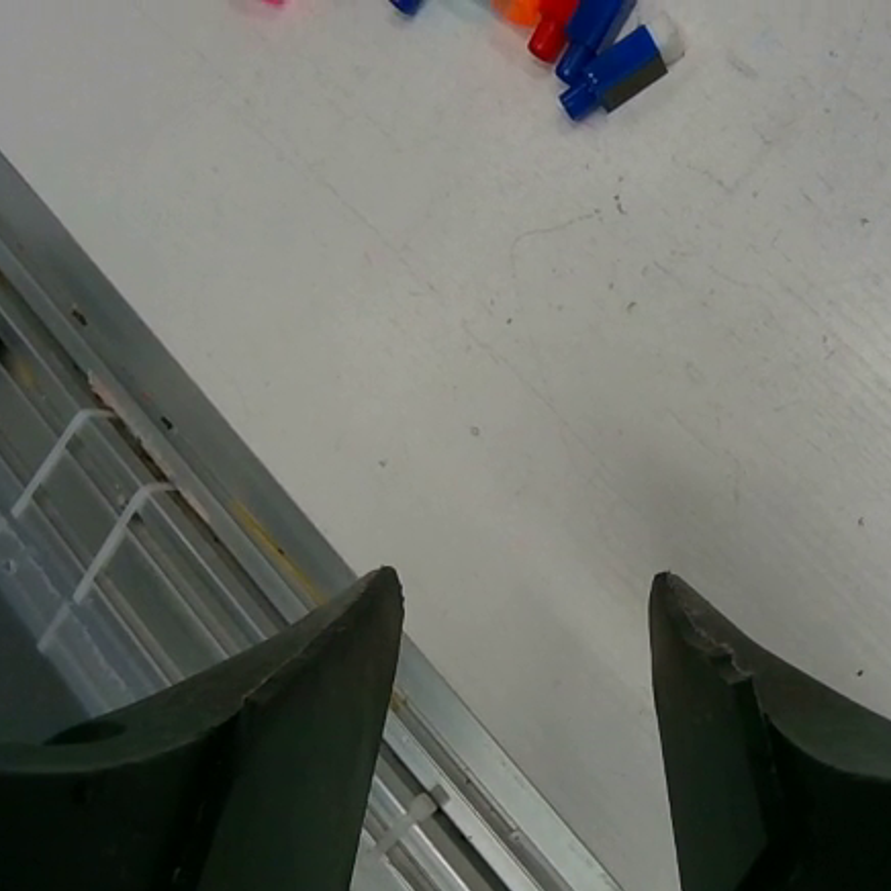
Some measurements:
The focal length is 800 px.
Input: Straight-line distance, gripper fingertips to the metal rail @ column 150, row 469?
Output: The distance from the fingertips to the metal rail @ column 150, row 469 is 24.7 cm.
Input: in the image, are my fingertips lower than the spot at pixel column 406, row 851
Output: No.
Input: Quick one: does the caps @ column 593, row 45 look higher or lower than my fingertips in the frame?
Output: In the frame, the caps @ column 593, row 45 appears higher than the fingertips.
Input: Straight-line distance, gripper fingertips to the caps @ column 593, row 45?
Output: The distance from the fingertips to the caps @ column 593, row 45 is 18.6 cm.
